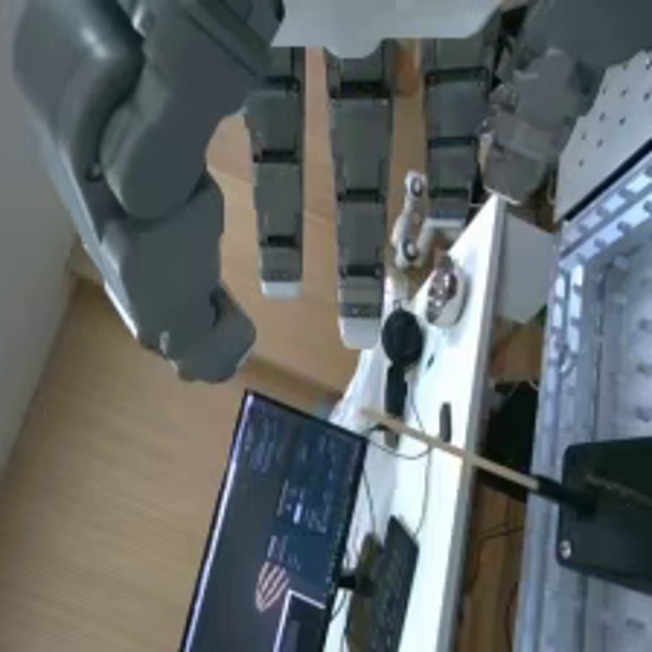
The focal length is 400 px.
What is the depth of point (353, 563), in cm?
112.9
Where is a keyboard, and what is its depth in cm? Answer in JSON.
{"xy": [397, 566], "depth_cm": 78.6}
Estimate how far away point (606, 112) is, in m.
0.398
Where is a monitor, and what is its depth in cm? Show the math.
Location: (269, 571)
Edges: (212, 520), (342, 553)
Size in the image = √((342 − 212)² + (553 − 520)²) = 134 px
True size ≈ 32.2 cm
Distance from the camera = focal length × true size ÷ size in the image = 400 × 32.2 ÷ 134 = 96.1 cm
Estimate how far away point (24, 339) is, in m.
2.298
